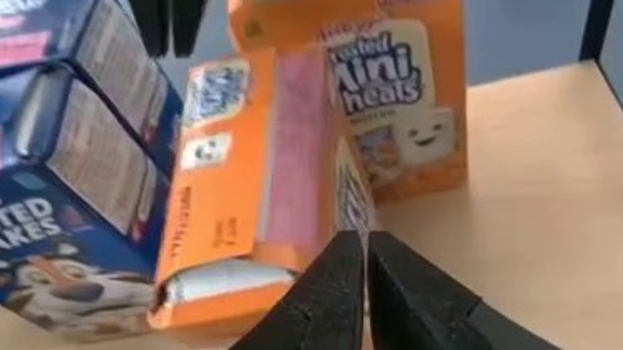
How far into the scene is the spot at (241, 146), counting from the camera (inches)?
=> 5 in
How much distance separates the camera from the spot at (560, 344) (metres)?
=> 0.20 m
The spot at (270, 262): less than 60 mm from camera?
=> No
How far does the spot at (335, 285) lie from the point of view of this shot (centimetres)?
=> 8 cm
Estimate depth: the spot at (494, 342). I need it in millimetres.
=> 63 mm
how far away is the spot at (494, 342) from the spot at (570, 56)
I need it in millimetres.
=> 305 mm
